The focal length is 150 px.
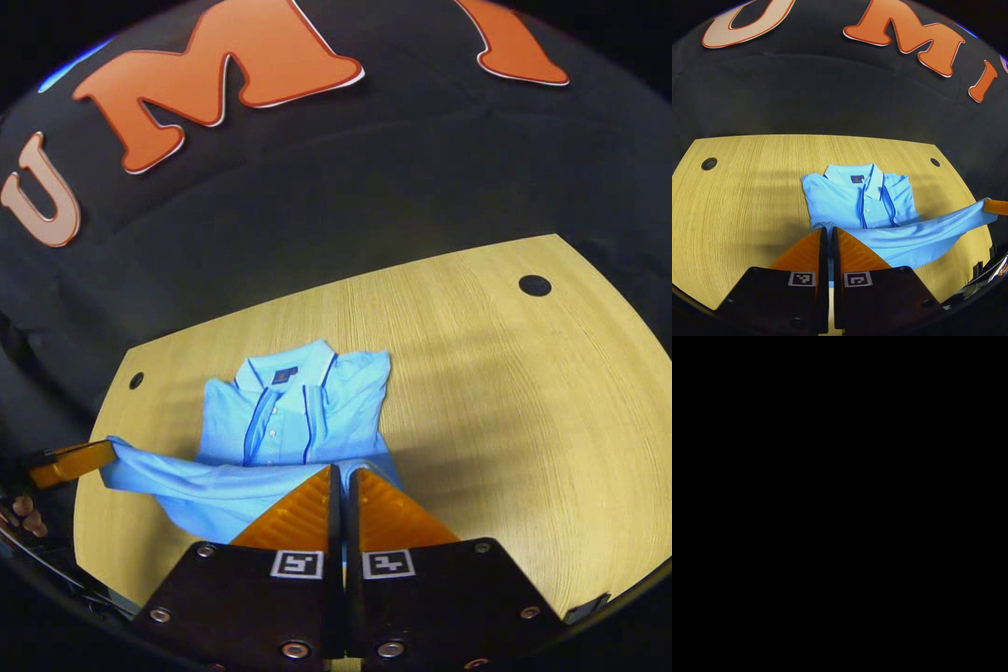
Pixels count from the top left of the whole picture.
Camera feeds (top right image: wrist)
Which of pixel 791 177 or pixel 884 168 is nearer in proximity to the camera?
pixel 791 177

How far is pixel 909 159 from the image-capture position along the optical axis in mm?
544

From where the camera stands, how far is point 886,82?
0.355m

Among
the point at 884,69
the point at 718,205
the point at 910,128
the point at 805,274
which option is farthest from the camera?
the point at 910,128

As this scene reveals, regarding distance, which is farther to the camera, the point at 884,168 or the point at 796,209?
the point at 884,168

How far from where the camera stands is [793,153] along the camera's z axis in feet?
1.443

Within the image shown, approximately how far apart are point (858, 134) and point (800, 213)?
39.5cm

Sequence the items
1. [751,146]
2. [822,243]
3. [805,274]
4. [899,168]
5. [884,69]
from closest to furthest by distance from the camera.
[805,274] → [822,243] → [884,69] → [751,146] → [899,168]

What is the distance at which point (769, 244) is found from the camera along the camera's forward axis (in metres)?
0.229

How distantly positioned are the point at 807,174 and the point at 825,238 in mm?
283

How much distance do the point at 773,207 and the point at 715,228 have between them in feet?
0.504

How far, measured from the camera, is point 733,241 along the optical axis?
206 mm

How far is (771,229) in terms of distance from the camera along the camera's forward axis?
0.254 m

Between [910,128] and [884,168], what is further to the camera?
[910,128]

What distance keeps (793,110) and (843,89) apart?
16.8cm

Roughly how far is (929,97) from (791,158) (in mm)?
518

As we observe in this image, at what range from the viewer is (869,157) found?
49.9 cm

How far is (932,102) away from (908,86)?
0.423ft

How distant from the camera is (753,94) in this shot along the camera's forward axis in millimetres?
323

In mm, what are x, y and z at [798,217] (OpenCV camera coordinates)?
(-87, 119, 290)

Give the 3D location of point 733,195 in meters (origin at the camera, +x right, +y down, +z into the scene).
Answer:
(-0.250, 0.075, 0.283)

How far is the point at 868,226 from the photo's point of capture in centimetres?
30.4

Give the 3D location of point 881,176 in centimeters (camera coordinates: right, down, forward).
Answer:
(12.0, 2.9, 41.9)
